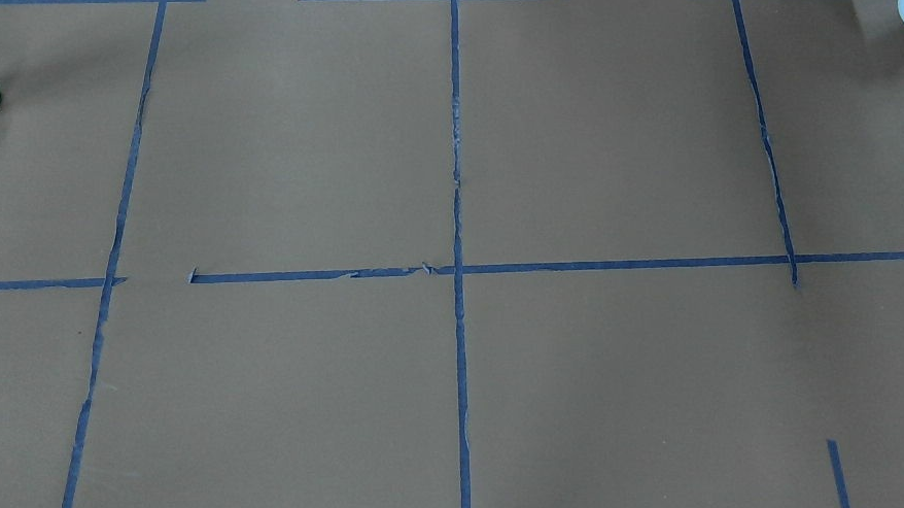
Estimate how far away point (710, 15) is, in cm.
100.7
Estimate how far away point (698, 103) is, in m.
0.949
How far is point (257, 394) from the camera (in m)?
0.773
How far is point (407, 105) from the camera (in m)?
0.920
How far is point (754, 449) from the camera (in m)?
0.767
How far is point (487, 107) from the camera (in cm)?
92.7
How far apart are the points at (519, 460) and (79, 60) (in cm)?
74.7
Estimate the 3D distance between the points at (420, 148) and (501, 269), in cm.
18.9
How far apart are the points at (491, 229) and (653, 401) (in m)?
0.267
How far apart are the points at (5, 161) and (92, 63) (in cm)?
15.9
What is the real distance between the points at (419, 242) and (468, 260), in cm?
6.3
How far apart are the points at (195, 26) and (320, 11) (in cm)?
16.7
